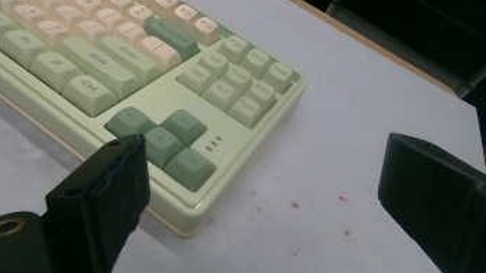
> Width across the Ctrl key located at (85, 93), please. In cm, please.
2.3 centimetres.
